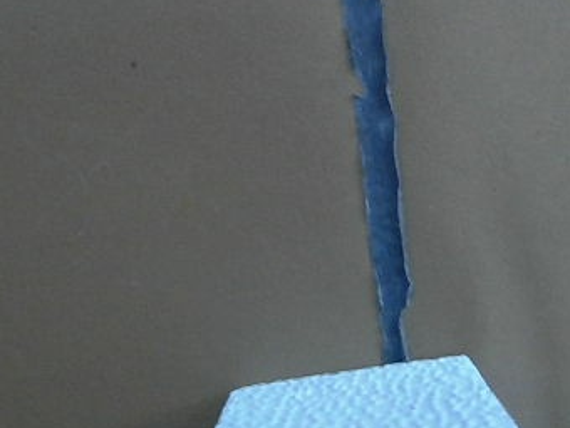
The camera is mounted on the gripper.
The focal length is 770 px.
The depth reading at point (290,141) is 20 cm.
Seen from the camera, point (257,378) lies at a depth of 20 cm.
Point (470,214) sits 19 cm from the camera.
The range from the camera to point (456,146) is 19 cm.
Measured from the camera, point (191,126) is 20 cm away.
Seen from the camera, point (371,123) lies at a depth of 19 cm.
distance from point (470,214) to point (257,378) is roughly 7 cm
